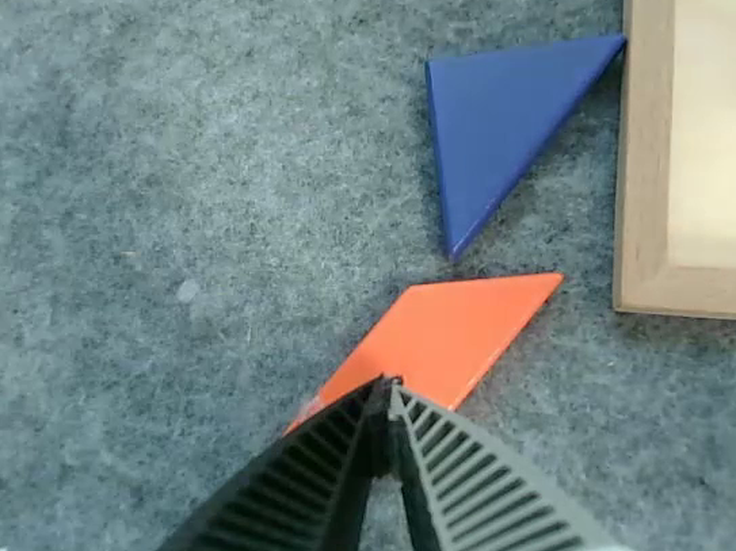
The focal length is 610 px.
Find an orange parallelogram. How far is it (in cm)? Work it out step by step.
Position in the image: (445, 339)
Opposite edges: (382, 315), (470, 391)
Size in pixels = sqrt((470 - 382)^2 + (391 - 315)^2) = 116 px
Physical size: about 2.5 cm
Depth = focal length * physical size / size in pixels = 610 * 2.5 / 116 = 13.1 cm
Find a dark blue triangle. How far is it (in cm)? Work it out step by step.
Position in the image: (498, 125)
Opposite edges: (428, 61), (541, 150)
Size in pixels = sqrt((541 - 428)^2 + (150 - 61)^2) = 144 px
Physical size: about 3.4 cm
Depth = focal length * physical size / size in pixels = 610 * 3.4 / 144 = 14.4 cm
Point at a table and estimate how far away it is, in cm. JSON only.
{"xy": [152, 186], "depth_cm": 15.4}
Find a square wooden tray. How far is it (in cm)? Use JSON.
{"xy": [643, 186], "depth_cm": 13.3}
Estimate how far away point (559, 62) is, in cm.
13.9
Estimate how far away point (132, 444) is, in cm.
14.4
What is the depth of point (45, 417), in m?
0.147
